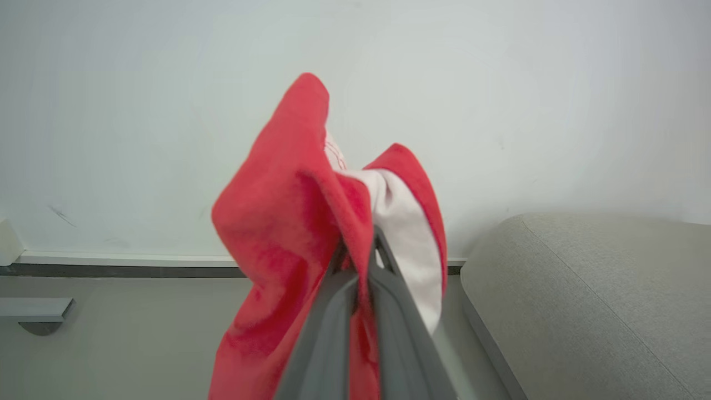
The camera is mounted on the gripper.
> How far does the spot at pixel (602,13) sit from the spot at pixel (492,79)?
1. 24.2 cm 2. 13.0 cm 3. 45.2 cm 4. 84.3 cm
1
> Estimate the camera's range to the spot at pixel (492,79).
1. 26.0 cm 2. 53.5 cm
2
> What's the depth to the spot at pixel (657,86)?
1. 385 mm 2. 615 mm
2
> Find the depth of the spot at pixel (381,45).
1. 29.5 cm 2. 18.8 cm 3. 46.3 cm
3
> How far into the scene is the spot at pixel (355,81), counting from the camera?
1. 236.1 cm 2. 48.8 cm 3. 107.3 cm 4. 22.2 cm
2
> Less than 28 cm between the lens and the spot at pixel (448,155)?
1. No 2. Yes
1
